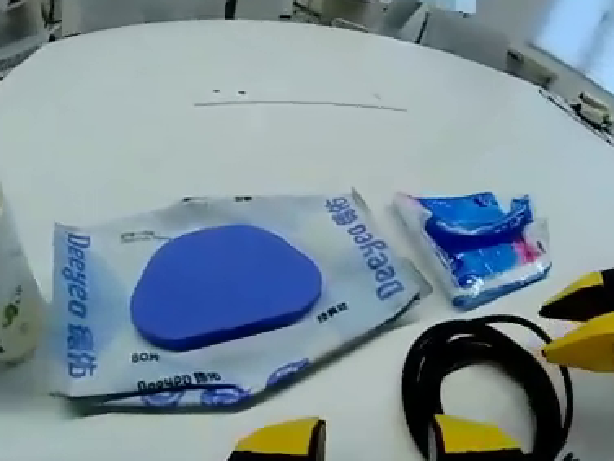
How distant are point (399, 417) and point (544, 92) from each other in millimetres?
1554

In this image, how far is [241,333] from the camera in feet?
0.554

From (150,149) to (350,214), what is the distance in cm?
19.7

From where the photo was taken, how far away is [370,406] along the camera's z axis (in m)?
0.155

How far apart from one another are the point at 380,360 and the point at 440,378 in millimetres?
35

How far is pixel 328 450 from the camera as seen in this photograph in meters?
0.136

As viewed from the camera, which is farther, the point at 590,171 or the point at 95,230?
the point at 590,171

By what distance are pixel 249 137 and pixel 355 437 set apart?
275mm

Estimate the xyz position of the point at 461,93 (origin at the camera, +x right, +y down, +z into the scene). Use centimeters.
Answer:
(30.4, -29.4, 62.4)

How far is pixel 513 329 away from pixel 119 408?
0.249 meters

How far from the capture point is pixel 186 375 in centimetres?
14.6

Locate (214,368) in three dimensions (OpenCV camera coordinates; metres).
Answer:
(-0.047, 0.064, 0.153)

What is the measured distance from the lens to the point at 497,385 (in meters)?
0.168

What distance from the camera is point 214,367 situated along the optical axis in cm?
15.4

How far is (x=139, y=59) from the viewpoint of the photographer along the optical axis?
49.1cm

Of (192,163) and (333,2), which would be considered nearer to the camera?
(192,163)

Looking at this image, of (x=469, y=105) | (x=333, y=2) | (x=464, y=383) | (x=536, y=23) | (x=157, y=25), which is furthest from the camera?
(x=333, y=2)

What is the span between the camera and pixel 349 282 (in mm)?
202

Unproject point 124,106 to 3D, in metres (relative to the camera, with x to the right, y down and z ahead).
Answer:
(-0.223, -0.150, 0.353)

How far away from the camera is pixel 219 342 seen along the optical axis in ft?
0.541

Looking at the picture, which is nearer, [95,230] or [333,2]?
[95,230]

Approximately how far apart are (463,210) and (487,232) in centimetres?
5.2

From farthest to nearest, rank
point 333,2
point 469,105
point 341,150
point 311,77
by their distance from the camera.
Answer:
1. point 333,2
2. point 469,105
3. point 311,77
4. point 341,150
